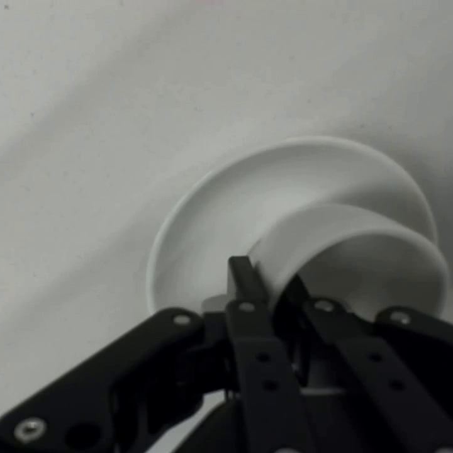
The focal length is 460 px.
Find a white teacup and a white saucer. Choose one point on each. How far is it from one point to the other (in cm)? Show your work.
White teacup: at (307, 229), depth ≈ 16.1 cm
White saucer: at (195, 226), depth ≈ 18.9 cm
Offset across the image ≈ 3.8 cm
Depth offset = 18.9 − 16.1 = 2.8 cm
Distance = √(offset across the image² + depth offset²) = √(3.8² + 2.8²) = 4.7 cm
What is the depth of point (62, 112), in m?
0.173
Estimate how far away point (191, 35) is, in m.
0.166
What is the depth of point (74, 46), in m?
0.164
